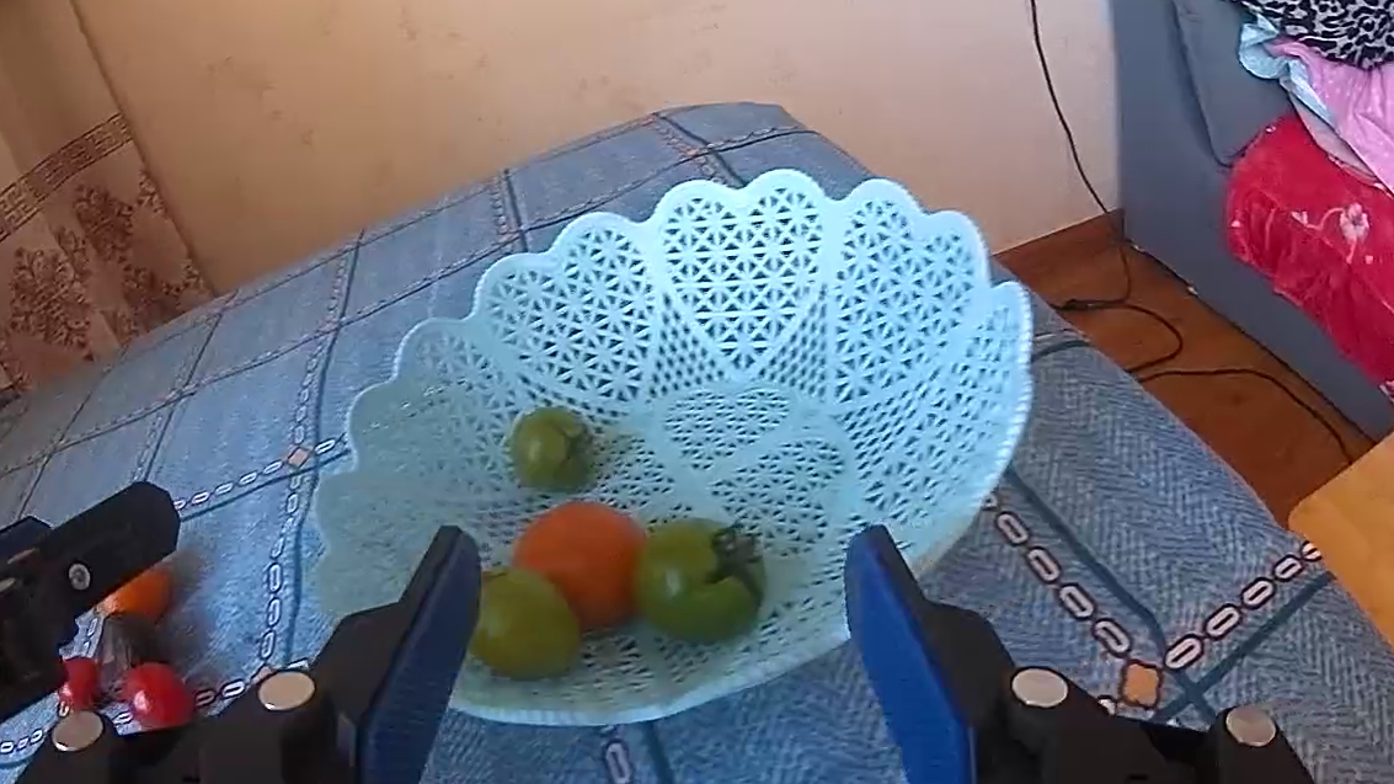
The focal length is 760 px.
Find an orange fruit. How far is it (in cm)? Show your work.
Pixel: (586, 548)
Edge pixels: (543, 513), (633, 597)
Apparent span = √((633 − 543)² + (597 − 513)²) = 123 px
Real span ≈ 3.4 cm
Distance from the camera = focal length × real span ÷ apparent span = 760 × 3.4 ÷ 123 = 21.0 cm
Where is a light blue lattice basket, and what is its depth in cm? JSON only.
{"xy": [784, 360], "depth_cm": 27.1}
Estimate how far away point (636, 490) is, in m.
0.248
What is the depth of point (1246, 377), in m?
1.030
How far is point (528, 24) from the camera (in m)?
1.030
